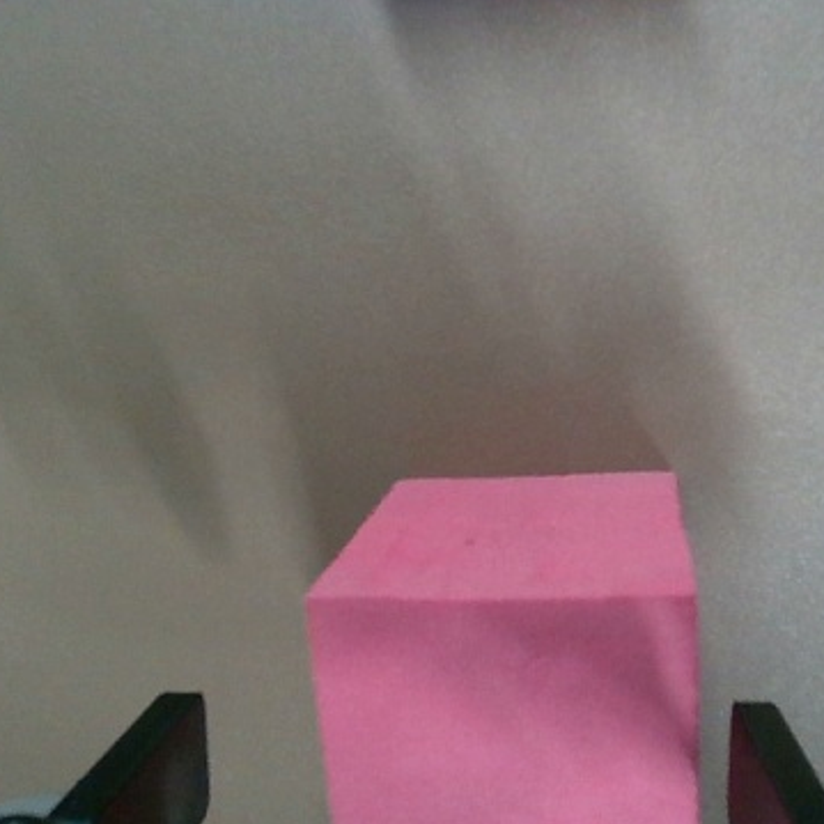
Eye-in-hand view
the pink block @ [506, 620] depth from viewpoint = 13.2 centimeters
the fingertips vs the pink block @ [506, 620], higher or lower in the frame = lower
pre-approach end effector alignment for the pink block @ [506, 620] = right: 0.7 centimeters; up: 3.4 centimeters
